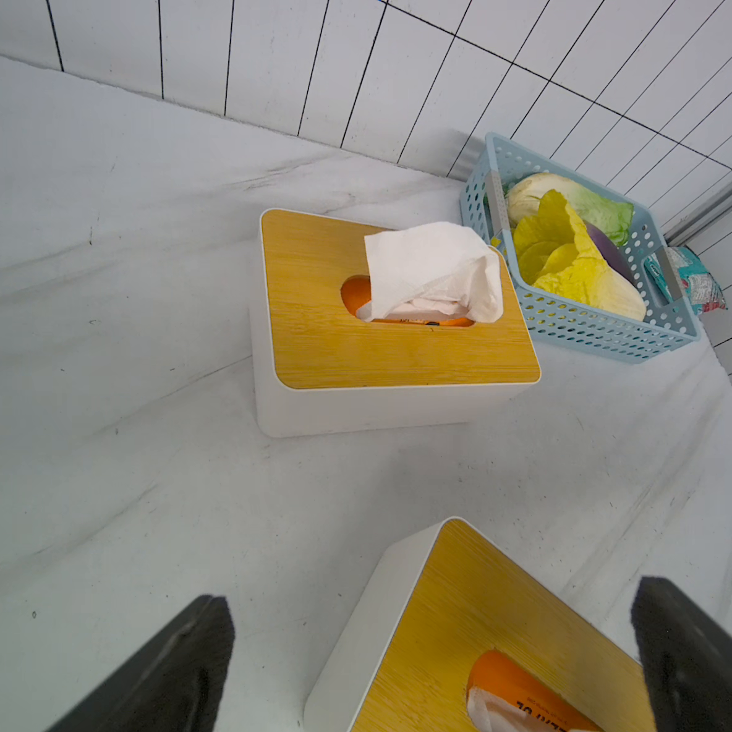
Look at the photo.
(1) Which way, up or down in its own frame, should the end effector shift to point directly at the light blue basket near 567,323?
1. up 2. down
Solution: 2
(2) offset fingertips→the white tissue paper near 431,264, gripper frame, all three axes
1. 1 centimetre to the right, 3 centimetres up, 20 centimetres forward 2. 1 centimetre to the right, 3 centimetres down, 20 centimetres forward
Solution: 1
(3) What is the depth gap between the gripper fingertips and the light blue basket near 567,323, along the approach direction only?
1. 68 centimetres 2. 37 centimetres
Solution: 2
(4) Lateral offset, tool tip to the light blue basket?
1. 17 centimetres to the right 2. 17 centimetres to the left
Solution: 1
